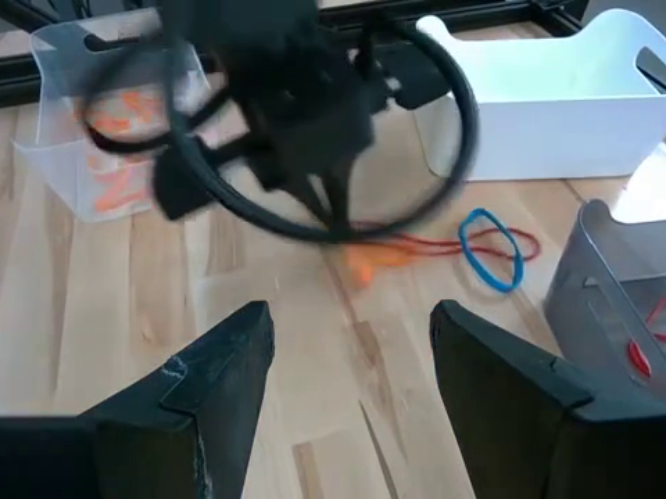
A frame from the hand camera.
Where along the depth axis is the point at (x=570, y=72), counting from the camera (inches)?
Around 17 in
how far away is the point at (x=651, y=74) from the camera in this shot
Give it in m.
Around 0.43 m
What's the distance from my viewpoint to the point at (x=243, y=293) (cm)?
Around 31 cm
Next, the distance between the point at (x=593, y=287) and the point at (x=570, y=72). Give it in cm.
Around 29 cm
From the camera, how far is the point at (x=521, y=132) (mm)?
Around 339 mm
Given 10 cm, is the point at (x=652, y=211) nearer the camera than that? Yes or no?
No
